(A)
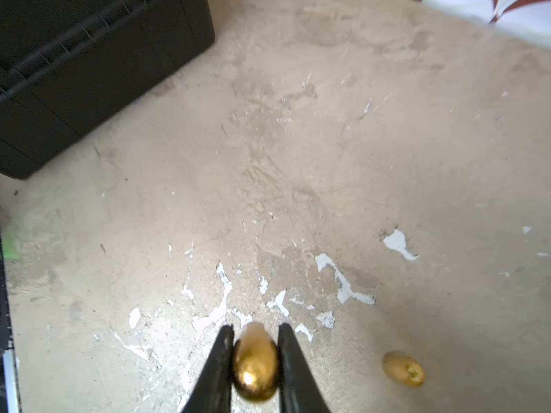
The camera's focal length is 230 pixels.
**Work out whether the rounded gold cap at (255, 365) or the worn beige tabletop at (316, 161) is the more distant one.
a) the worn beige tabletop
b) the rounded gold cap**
a

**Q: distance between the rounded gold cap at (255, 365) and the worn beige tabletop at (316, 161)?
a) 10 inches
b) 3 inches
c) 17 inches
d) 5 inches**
a

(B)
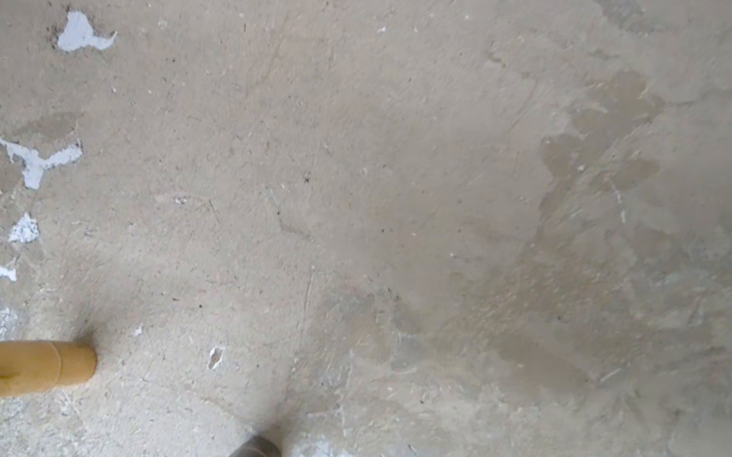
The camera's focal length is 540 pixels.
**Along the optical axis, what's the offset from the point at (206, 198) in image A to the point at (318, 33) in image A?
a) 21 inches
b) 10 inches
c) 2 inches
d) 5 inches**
d

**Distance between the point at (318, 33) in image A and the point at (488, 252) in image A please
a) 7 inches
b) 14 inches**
b

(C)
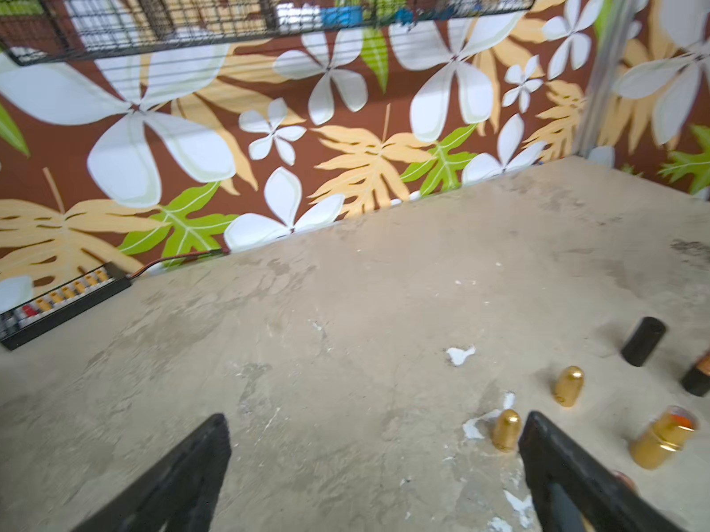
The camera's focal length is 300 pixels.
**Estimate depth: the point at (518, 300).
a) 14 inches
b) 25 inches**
a

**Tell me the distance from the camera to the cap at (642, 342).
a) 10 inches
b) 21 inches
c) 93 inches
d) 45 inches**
a

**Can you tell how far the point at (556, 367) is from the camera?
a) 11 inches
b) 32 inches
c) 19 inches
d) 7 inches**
a

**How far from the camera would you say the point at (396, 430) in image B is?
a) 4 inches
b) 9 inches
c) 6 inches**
b

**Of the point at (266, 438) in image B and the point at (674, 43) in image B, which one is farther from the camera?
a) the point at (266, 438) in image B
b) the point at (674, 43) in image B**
b

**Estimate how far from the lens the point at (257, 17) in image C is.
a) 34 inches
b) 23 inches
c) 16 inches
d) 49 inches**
c

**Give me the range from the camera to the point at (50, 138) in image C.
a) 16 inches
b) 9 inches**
a

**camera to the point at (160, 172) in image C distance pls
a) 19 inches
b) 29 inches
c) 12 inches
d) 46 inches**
a

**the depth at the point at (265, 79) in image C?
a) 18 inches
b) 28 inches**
a

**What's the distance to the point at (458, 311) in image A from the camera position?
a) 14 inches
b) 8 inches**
b

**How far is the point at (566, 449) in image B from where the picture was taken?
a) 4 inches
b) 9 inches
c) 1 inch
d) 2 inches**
b

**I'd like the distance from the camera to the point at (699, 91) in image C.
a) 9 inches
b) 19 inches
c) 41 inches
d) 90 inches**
b

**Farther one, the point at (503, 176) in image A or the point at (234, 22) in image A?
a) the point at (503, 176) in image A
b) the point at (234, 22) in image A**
b

